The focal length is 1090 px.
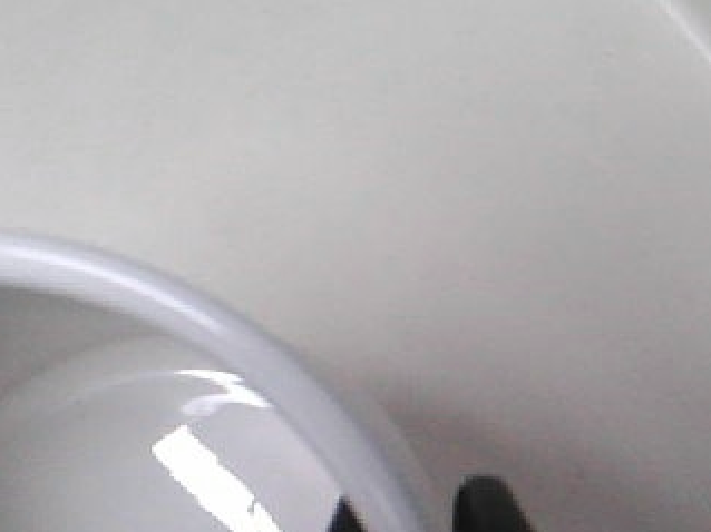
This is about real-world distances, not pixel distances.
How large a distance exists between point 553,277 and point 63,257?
0.160 metres

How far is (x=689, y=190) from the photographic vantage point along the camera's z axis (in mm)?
251

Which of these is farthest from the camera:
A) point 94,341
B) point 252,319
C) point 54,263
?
point 252,319

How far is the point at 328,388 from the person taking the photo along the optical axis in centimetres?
10.4

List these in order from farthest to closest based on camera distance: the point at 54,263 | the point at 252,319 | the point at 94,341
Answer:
1. the point at 252,319
2. the point at 94,341
3. the point at 54,263

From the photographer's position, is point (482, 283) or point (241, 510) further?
point (482, 283)

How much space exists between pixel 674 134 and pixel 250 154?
98mm

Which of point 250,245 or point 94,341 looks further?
point 250,245

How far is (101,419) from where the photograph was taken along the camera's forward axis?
175 millimetres

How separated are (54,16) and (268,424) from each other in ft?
0.411

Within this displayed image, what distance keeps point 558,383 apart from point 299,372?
149 mm

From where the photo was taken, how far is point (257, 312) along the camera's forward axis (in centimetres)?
24.4

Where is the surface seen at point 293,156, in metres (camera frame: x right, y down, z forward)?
(-0.014, -0.025, 0.251)

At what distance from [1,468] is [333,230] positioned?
0.098 meters

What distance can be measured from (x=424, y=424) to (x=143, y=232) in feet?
0.247

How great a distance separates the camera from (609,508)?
0.238 metres

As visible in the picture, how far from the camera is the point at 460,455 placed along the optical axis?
0.239 metres

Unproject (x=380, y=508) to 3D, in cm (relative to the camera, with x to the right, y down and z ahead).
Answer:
(0.2, 2.2, 10.0)

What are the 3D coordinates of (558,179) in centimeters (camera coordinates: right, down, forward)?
(4.7, -2.0, 25.1)

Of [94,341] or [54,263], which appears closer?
[54,263]

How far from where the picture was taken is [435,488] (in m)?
0.236

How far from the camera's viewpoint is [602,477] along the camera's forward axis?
0.783 ft

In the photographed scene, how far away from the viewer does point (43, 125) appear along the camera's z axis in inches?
9.85
